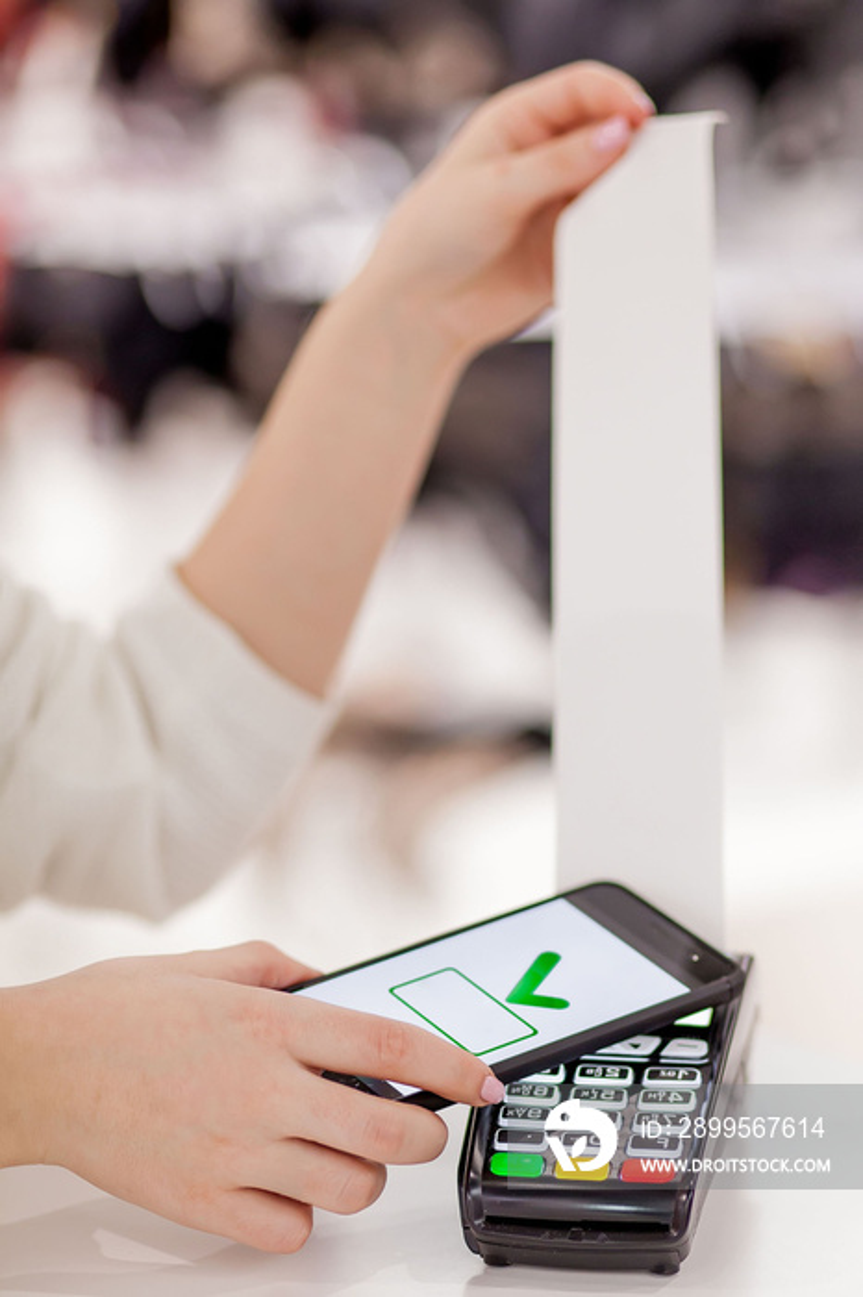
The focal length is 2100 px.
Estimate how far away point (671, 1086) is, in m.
0.61
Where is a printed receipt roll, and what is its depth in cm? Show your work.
Position in the image: (643, 530)
Edges: (643, 130), (654, 903)
Apparent size = √((654 − 643)² + (903 − 130)²) = 773 px
Actual size ≈ 26.7 cm
Distance = focal length × actual size ÷ apparent size = 2100 × 26.7 ÷ 773 = 72.5 cm
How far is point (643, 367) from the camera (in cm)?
73.4
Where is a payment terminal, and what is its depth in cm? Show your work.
Position in the image: (639, 1168)
Edges: (480, 1253), (750, 1023)
Apparent size = √((750 − 480)² + (1253 − 1023)²) = 355 px
Actual size ≈ 10.0 cm
Distance = focal length × actual size ÷ apparent size = 2100 × 10.0 ÷ 355 = 59.2 cm
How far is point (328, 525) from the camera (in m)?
0.88
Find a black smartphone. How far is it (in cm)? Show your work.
Position in the image: (536, 982)
Edges: (295, 994), (732, 960)
Apparent size = √((732 − 295)² + (994 − 960)²) = 438 px
Actual size ≈ 13.5 cm
Distance = focal length × actual size ÷ apparent size = 2100 × 13.5 ÷ 438 = 64.7 cm
